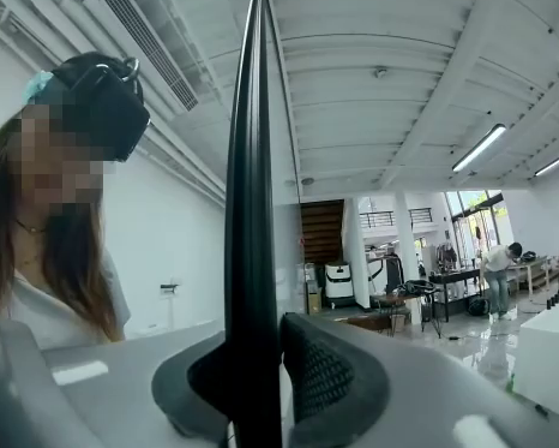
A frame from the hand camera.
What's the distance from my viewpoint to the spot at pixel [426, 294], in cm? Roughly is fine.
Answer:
174
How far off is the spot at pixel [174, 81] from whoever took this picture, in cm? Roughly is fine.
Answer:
106
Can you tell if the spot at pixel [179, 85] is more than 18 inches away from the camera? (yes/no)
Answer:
yes
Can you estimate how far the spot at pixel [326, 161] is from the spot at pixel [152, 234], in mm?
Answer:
2441
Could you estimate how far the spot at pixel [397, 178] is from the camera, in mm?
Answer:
3038
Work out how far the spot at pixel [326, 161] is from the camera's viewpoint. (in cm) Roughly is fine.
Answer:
255
